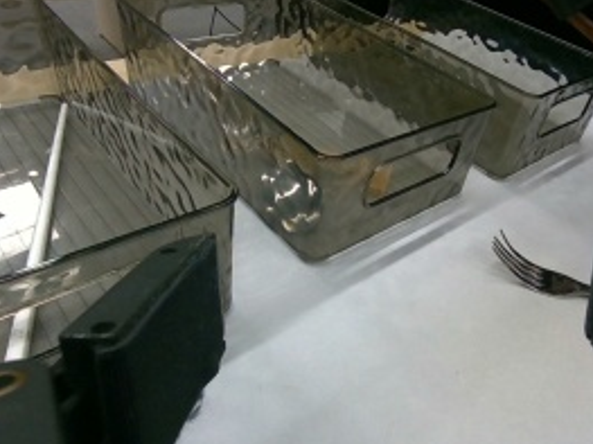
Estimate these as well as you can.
closer to viewer pixel x=560, y=156 vs pixel x=138, y=190 = pixel x=138, y=190
distance from camera to pixel x=28, y=203 (mm) = 311
measured depth of pixel x=512, y=409 (mm) = 226
pixel x=370, y=395 depth (from camera) (mm) = 229
